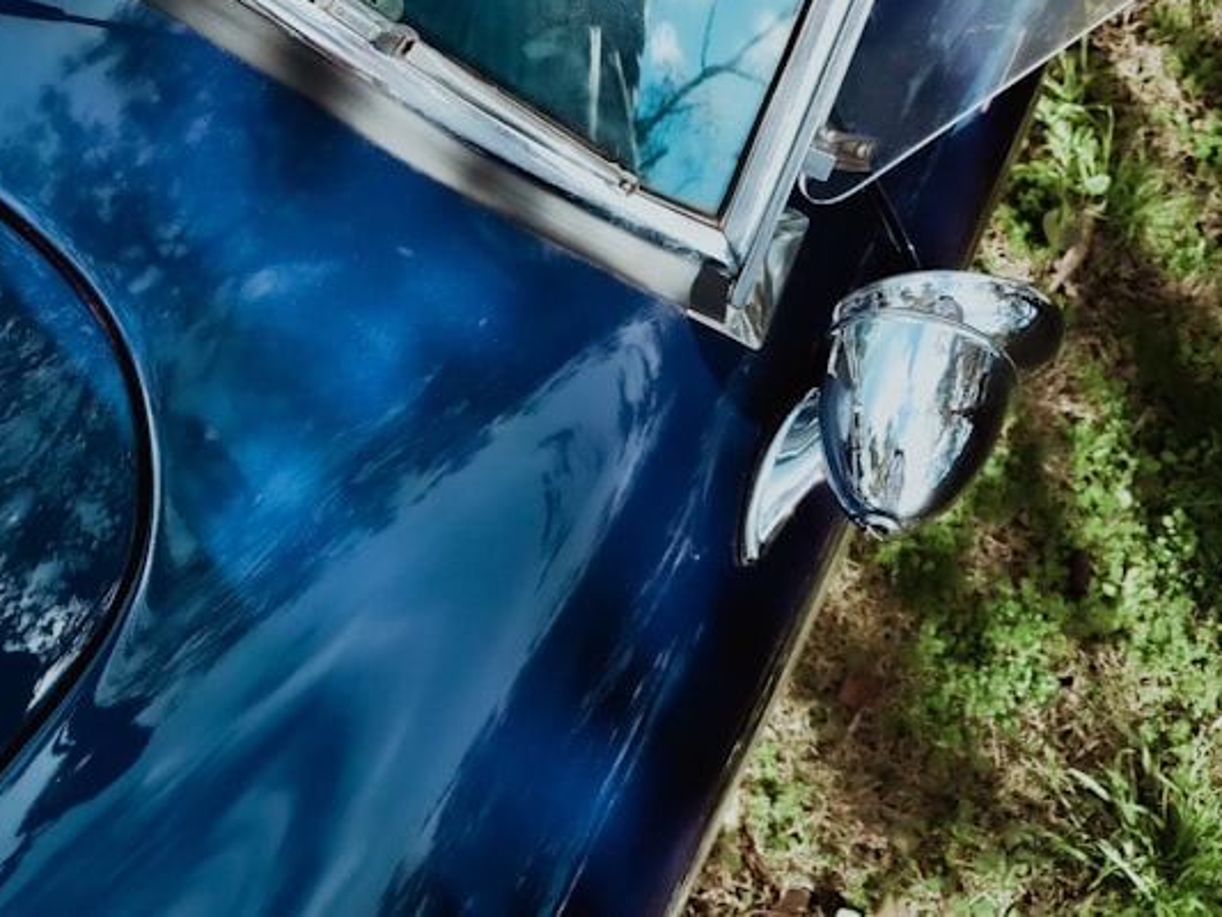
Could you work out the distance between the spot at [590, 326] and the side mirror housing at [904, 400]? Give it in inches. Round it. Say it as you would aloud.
five inches
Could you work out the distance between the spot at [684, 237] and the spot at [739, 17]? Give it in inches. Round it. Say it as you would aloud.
four inches
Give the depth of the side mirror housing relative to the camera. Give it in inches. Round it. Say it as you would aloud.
forty-one inches
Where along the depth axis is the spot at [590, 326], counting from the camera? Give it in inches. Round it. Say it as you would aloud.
forty-three inches
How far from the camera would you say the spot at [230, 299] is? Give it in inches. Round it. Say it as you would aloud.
forty-two inches
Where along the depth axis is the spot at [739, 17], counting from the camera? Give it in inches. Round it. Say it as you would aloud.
forty-three inches
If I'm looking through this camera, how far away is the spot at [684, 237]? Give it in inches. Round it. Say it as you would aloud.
forty-three inches
